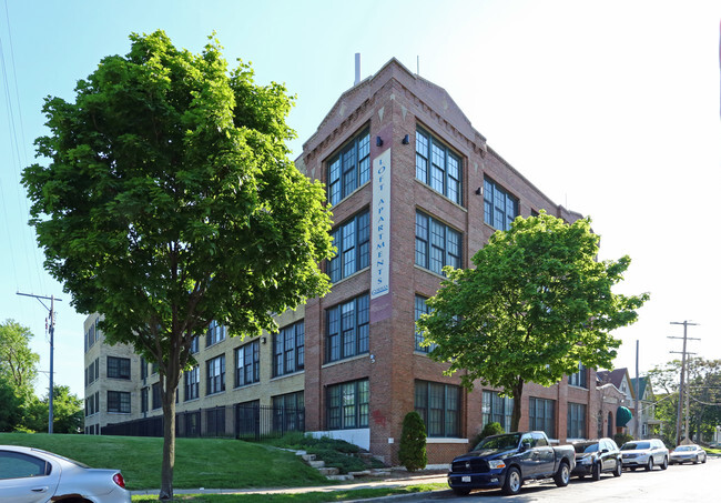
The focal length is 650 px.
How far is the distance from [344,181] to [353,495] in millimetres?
16457

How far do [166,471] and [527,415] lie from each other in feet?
80.3

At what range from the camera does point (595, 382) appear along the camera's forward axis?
43.6 m

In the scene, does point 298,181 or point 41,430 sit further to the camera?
point 41,430

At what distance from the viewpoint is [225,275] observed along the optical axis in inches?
554

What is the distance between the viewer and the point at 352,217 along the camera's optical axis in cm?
2822

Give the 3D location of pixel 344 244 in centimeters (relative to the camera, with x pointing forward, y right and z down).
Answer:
(2883, -71, -30)

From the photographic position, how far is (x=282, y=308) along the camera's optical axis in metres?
15.2

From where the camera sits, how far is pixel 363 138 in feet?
92.2

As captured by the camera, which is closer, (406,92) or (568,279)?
(568,279)

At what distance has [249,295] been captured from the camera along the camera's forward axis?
49.0ft

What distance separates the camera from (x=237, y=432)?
32.1 meters

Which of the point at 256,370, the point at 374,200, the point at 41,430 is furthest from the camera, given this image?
the point at 41,430

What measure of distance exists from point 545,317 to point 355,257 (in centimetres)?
984

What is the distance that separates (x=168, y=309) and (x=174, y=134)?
361cm

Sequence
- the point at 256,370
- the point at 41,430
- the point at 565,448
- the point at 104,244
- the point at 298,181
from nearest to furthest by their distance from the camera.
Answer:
the point at 104,244 < the point at 298,181 < the point at 565,448 < the point at 256,370 < the point at 41,430

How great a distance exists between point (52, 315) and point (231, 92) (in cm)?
3690

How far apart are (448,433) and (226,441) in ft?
29.8

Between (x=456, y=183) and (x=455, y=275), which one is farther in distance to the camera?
(x=456, y=183)

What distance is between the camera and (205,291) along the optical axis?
13969 mm

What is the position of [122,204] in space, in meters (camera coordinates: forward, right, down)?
(11.77, -4.31, -0.84)

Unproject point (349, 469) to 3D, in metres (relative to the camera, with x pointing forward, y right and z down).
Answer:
(21.47, -0.35, 7.18)

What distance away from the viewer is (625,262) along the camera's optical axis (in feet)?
68.8
